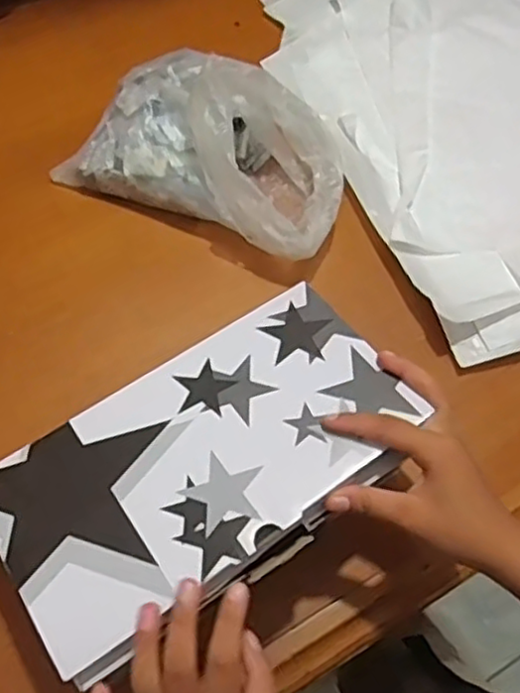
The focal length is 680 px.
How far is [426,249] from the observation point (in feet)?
2.08

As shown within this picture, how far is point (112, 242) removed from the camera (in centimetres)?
64.9

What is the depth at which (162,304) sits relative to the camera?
2.063ft

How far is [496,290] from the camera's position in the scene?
617 mm

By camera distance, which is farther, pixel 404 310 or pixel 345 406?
pixel 404 310

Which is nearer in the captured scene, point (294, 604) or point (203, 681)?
point (203, 681)

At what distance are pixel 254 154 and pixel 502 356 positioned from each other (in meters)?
0.31

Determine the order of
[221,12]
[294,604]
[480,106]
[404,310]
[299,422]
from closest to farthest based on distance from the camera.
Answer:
1. [299,422]
2. [294,604]
3. [404,310]
4. [480,106]
5. [221,12]

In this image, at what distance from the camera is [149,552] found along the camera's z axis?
41.7 cm

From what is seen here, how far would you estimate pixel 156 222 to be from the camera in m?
0.66

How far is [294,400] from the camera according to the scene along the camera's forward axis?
1.540 ft

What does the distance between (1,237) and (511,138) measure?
1.728ft

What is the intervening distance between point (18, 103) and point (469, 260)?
499 millimetres

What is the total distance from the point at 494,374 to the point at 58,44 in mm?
597

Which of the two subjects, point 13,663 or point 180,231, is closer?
point 13,663

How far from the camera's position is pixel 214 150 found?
1.949 feet

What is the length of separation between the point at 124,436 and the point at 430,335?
0.997 ft

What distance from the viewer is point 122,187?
65.0cm

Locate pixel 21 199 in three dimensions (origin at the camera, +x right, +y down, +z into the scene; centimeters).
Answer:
(-23.8, -14.6, 67.0)

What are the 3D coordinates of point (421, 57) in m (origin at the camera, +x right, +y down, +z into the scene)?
(0.178, -0.321, 0.751)

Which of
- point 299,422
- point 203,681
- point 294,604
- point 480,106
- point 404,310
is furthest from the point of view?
point 480,106

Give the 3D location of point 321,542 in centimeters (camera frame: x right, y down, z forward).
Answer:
(4.8, 15.6, 54.1)

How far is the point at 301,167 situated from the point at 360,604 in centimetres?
40.4
